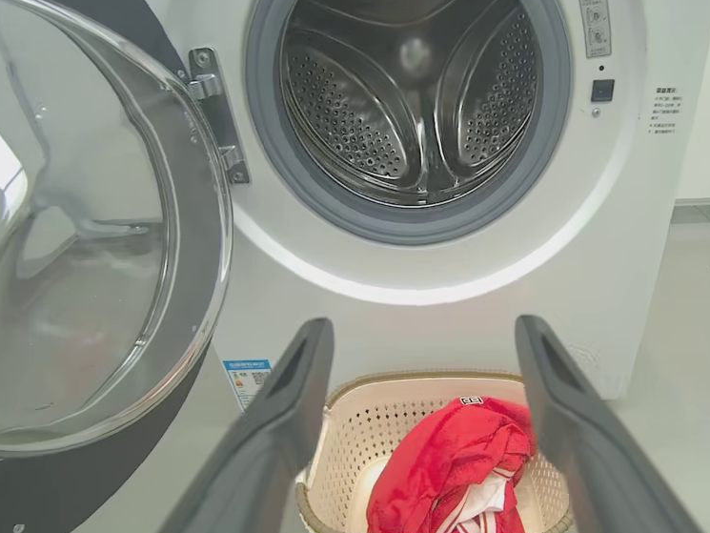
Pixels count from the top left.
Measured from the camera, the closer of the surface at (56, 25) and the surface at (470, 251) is the surface at (56, 25).
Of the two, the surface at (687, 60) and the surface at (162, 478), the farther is the surface at (162, 478).
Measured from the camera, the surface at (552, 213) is 50 cm away.
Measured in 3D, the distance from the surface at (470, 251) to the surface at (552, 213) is 10 cm.
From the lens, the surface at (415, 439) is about 51 cm away.
